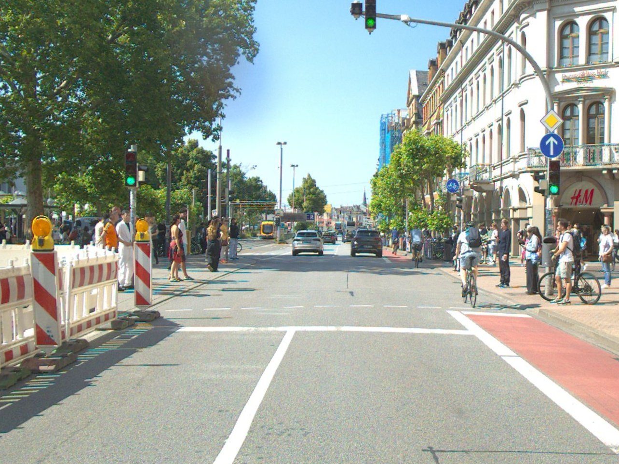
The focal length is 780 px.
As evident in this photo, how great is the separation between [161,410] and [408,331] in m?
5.59

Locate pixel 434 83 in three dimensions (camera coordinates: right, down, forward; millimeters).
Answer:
(12538, -14170, 77177)

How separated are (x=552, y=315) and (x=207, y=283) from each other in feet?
31.9

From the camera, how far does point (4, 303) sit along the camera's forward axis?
8.38m

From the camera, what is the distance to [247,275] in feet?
78.2

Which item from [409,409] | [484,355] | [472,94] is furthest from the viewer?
[472,94]

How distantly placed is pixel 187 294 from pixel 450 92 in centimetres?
5154

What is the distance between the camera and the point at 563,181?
37.8m

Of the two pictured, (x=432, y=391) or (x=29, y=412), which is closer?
(x=29, y=412)

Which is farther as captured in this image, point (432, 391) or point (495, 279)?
point (495, 279)

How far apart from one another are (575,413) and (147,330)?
23.2 feet

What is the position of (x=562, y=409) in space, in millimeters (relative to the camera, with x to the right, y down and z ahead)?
(2212, 1479, 6674)

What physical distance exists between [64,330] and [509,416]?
5847 millimetres

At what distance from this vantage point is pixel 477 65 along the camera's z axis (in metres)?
53.5

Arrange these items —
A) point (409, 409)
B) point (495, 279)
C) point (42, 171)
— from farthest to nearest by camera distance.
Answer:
1. point (42, 171)
2. point (495, 279)
3. point (409, 409)

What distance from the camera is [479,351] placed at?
982 centimetres

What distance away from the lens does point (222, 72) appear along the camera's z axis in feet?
111

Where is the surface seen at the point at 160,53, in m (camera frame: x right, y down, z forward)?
(-5.79, -6.65, 30.94)

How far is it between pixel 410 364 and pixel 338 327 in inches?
125

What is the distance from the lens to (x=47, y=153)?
31.8 metres

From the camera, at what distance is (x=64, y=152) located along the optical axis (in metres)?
32.2

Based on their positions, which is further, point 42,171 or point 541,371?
point 42,171

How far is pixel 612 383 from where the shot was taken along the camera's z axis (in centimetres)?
787
